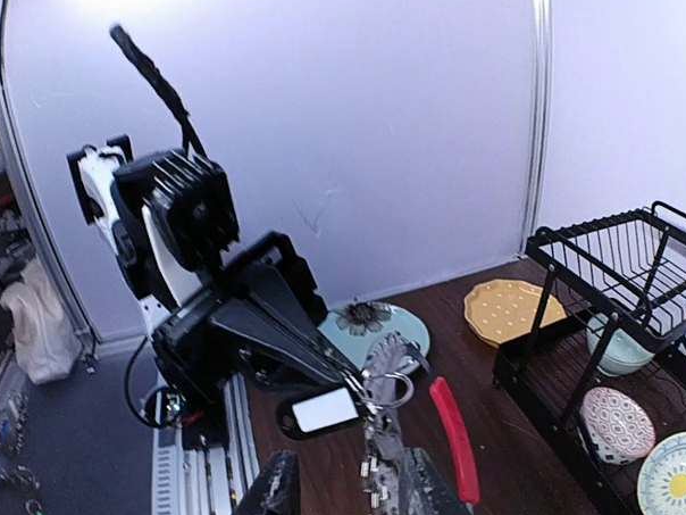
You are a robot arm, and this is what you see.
Operator: please estimate depth for point (135, 448)
Robot: 18.3 inches
Operator: how far away is point (180, 39) from the camera in this shot
Robot: 19.7 inches
Operator: From the camera, how far is point (570, 412)?
Robot: 14.5 inches
Operator: How far is point (18, 401) from where the picture was taken?
Robot: 20.5 inches
Operator: Estimate how far from the lens point (224, 448) is.
Robot: 18.7 inches
